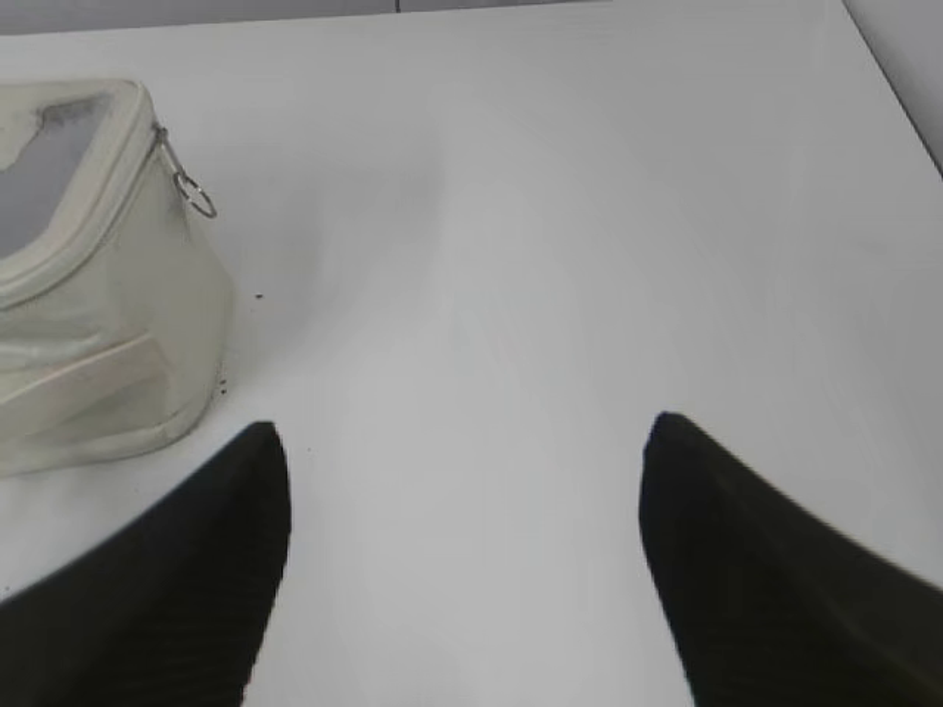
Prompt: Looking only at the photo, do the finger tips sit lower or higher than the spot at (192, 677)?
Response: In the photo, the finger tips appear higher than the spot at (192, 677).

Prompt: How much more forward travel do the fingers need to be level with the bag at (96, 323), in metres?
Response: 0.19 m forward.

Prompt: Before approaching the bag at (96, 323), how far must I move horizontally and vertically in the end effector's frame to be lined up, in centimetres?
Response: It's 16 cm left and 6 cm down.

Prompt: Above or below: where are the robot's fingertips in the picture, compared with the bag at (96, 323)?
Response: In the picture, the robot's fingertips are below the bag at (96, 323).

